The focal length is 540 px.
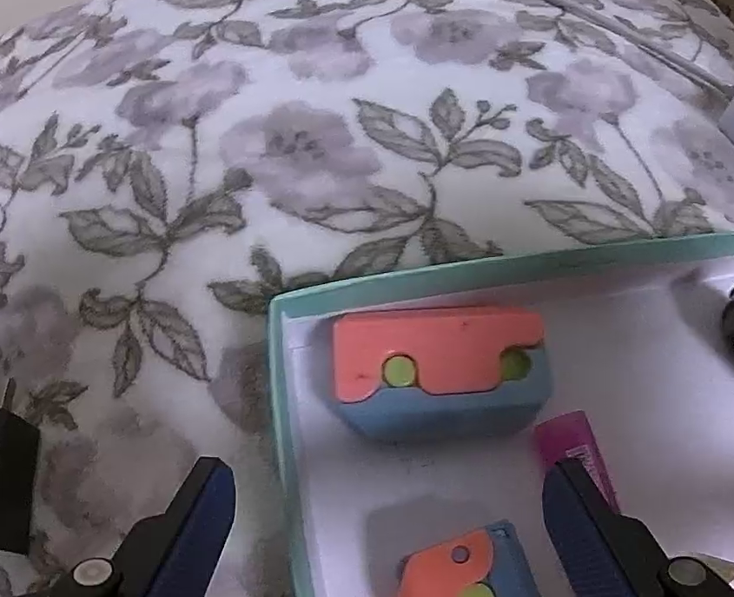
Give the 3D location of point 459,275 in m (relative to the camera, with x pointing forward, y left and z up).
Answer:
(0.174, -0.030, 0.008)

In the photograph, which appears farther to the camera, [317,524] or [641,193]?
[641,193]

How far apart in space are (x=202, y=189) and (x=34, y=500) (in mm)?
148

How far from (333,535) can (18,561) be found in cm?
12.3

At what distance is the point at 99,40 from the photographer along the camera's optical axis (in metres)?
0.289

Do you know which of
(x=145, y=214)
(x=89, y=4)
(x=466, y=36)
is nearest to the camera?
(x=145, y=214)

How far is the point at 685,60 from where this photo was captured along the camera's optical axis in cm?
26.6

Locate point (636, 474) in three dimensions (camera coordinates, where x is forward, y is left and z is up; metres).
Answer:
(0.162, -0.094, -0.061)

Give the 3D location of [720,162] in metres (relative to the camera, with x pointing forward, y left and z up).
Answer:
(0.235, -0.189, 0.076)

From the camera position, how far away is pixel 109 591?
6.3cm

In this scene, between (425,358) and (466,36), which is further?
(466,36)

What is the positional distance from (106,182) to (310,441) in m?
0.159

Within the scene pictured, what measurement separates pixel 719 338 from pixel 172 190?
0.803 ft

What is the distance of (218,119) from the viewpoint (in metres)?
0.245

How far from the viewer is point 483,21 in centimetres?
28.3

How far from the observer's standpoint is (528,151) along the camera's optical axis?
9.23 inches

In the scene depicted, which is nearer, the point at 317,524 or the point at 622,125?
the point at 317,524

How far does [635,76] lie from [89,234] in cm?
30.1

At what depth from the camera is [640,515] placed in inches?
6.11

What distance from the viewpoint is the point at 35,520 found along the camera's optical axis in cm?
15.9

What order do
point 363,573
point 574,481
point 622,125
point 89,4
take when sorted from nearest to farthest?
point 574,481, point 363,573, point 622,125, point 89,4

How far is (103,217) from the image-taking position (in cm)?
22.0

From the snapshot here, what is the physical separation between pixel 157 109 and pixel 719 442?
11.79 inches
